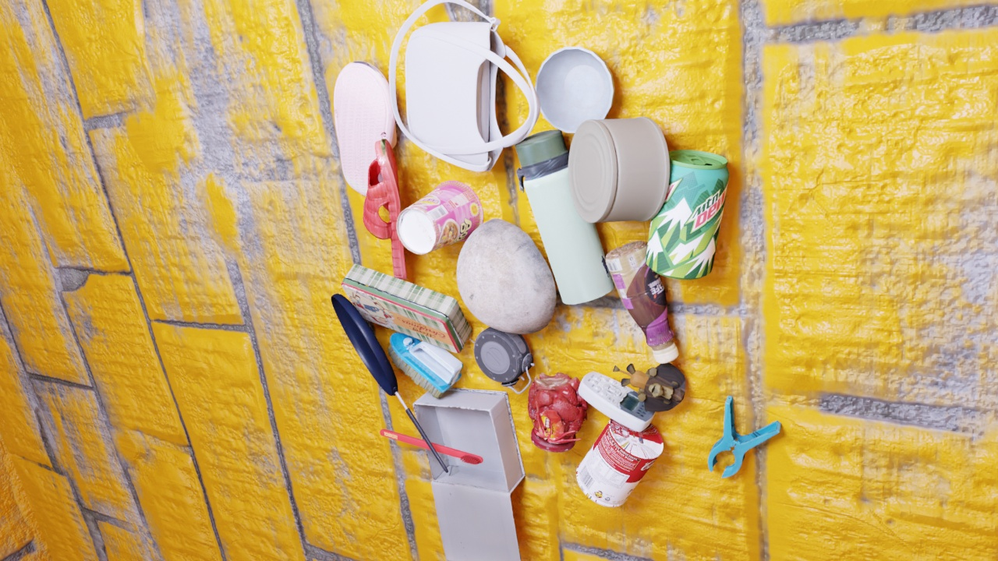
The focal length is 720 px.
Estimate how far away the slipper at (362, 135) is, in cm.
109.4
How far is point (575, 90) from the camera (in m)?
0.892
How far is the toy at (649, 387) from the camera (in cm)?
99.6
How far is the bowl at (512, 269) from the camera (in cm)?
102.7
